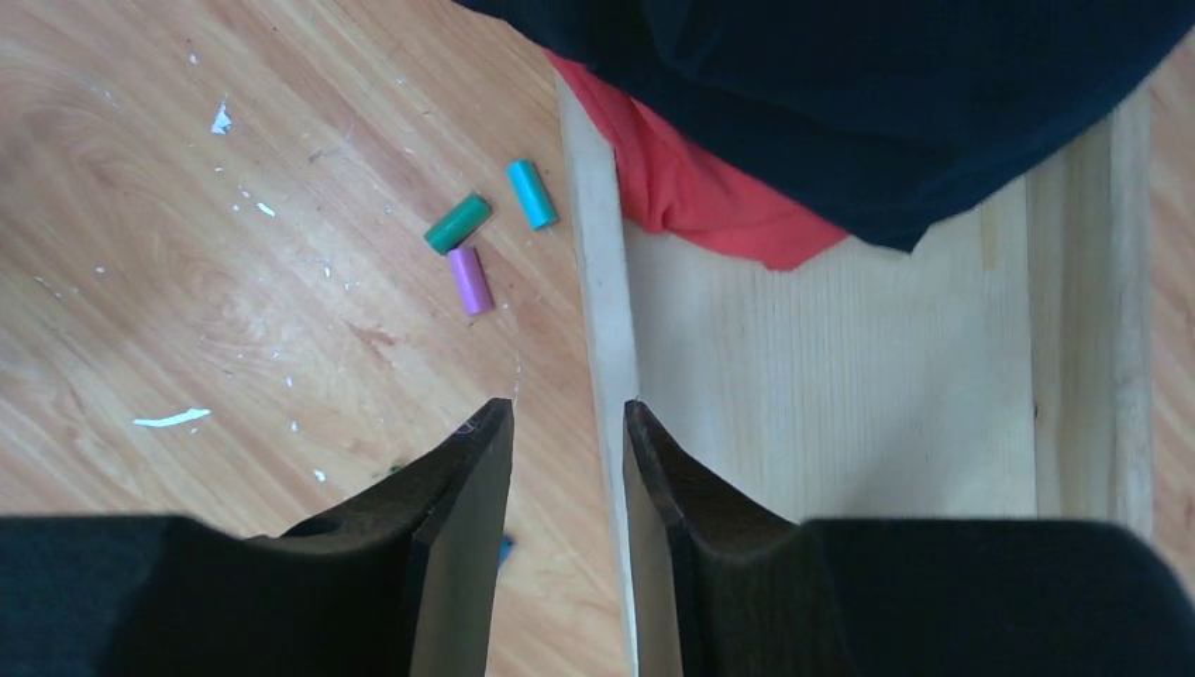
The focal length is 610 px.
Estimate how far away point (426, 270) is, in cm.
28.0
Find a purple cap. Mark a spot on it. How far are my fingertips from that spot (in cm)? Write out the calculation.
Where the fingertips would meet: at (567, 414), depth ≈ 14.9 cm
Purple cap: at (462, 257), depth ≈ 27.0 cm
Ahead = object depth - fingertip depth = 27.0 - 14.9 = 12.1 cm
Right of the fingertips ≈ -5.1 cm
Down from the fingertips ≈ -5.4 cm
Total distance = sqrt(ahead^2 + right^2 + down^2) = sqrt(12.1^2 + (-5.1)^2 + (-5.4)^2) = 14.2 cm
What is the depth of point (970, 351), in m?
0.299
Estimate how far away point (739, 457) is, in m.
0.296
